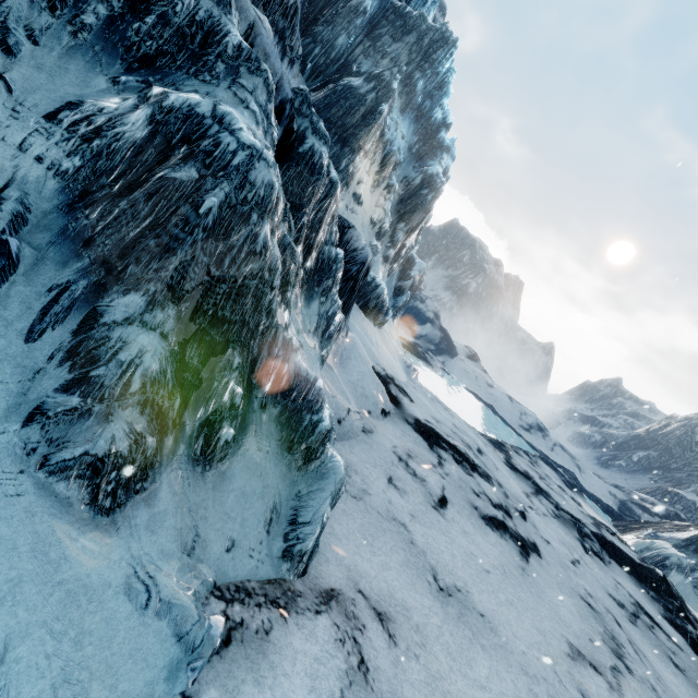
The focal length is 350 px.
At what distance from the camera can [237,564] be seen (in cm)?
311

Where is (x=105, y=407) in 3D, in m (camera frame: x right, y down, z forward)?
(-1.56, 0.37, 2.23)

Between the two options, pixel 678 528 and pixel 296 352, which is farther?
pixel 678 528

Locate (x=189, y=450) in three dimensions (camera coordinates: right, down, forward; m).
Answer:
(-1.34, 0.86, 2.94)

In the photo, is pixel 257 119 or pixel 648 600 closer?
pixel 257 119

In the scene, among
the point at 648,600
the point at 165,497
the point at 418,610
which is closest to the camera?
the point at 165,497

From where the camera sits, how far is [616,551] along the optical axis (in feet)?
45.4

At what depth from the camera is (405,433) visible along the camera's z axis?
980cm

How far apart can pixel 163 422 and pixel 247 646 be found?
5.93 feet

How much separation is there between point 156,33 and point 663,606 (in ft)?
65.0

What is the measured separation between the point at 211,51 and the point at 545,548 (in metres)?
13.1

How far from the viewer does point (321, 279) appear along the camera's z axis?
668 centimetres

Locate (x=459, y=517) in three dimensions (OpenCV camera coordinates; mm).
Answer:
(2438, 3712, 7688)

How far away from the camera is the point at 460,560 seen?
20.7 ft

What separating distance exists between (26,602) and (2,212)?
7.12ft

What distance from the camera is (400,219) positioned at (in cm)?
1912

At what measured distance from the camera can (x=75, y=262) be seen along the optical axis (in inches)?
92.5

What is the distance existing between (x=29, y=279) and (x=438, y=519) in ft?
23.6

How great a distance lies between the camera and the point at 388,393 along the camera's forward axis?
11164 mm

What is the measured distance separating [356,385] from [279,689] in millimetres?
7115

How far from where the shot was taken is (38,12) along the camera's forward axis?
101 inches

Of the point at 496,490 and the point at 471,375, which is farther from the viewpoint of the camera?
the point at 471,375

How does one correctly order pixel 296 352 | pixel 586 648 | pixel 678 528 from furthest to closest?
pixel 678 528 → pixel 586 648 → pixel 296 352
